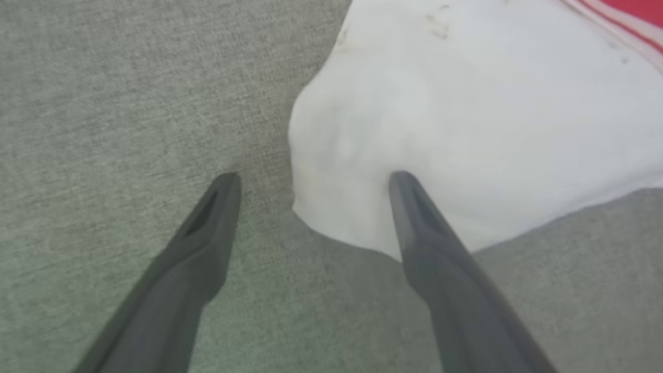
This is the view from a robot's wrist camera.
> What's the range from the camera to point [467, 273] (millimetres)? A rough figure will do. Answer in JSON.
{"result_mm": 74}
> I want to know how far point [275, 113] is from the camera. (Unit: millimetres) A rough figure will do. Answer in JSON.
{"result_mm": 116}
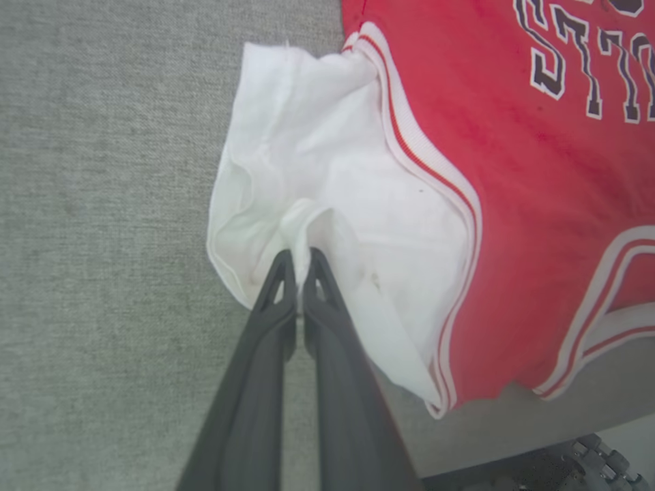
> What's the range from the camera to point [454, 149] (millimetres)? A rough figure will do. Answer in JSON.
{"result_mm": 154}
> I want to know how far point [0, 439] is from the camera. (Unit: millimetres) A rough figure will do. Answer in JSON.
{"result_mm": 102}
